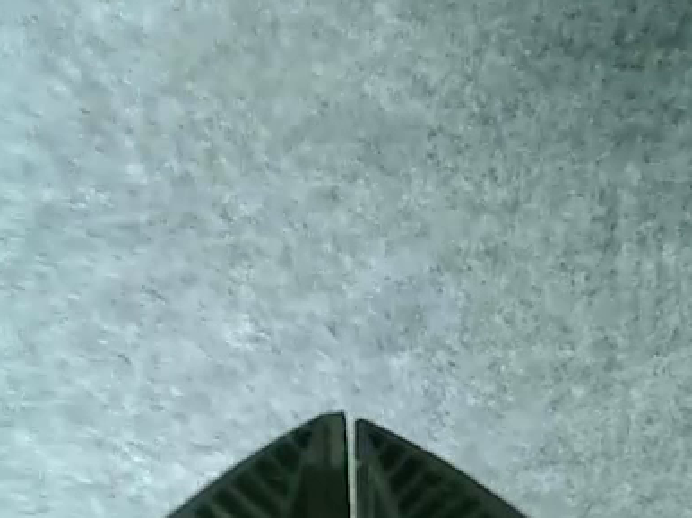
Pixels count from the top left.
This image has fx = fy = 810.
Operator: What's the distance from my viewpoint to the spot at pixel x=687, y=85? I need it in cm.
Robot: Approximately 21.2 cm.
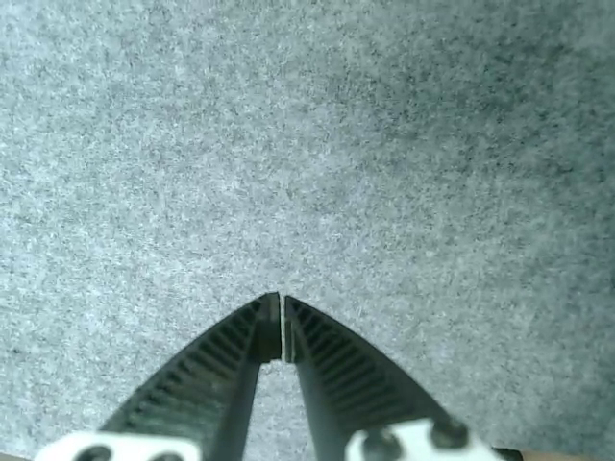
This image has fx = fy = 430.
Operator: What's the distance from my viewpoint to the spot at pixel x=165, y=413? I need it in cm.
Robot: Approximately 8.0 cm.
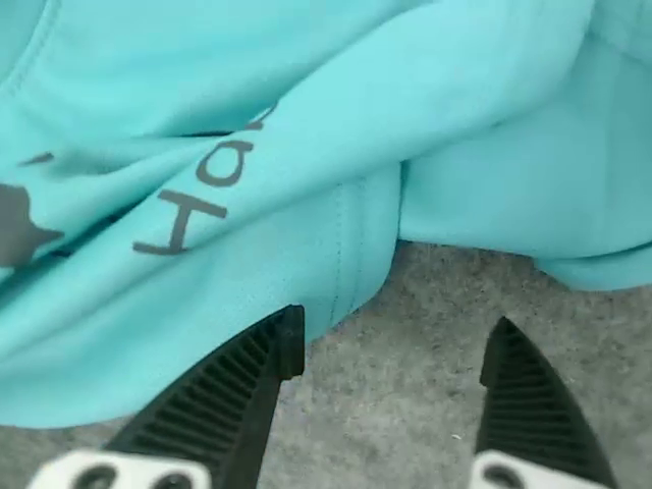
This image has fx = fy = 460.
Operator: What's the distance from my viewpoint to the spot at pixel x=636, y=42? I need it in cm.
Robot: Approximately 12.7 cm.
